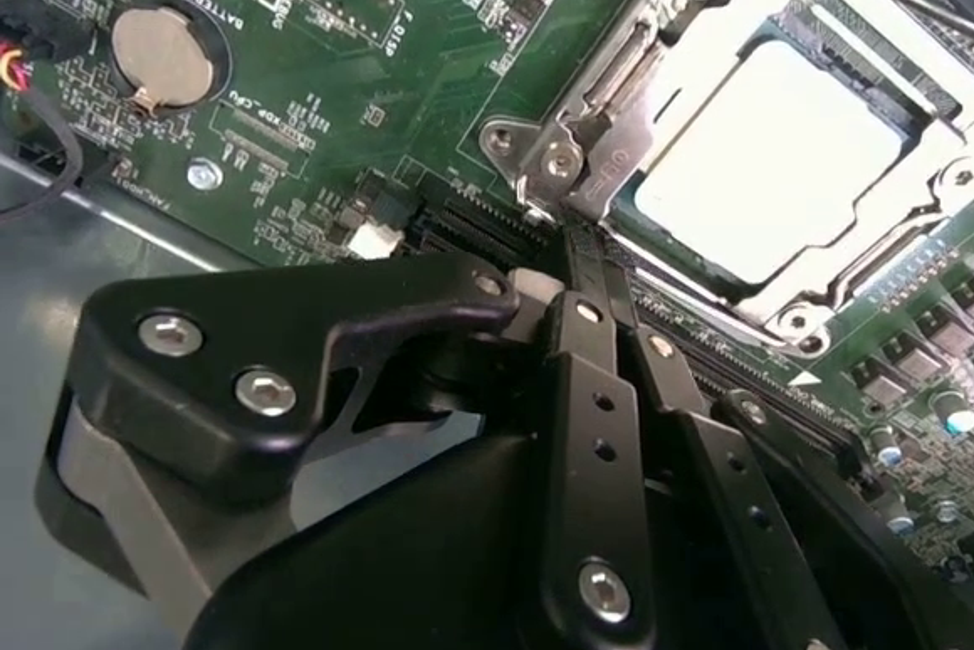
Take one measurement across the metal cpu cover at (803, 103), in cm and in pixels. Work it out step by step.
Physical size ≈ 6.9 cm
Edges: (658, 268), (893, 3)
Size in the image = √((893 - 658)² + (268 - 3)²) = 354 px
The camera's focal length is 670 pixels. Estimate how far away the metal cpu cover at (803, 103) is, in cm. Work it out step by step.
Distance = focal length · physical size / size in the image = 670 · 6.9 / 354 = 13.1 cm
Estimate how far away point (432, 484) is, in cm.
7.4
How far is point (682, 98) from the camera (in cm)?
13.0
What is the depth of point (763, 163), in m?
0.14
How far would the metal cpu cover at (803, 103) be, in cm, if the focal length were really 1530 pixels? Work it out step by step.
Distance = focal length · physical size / size in the image = 1530 · 6.9 / 354 = 29.8 cm
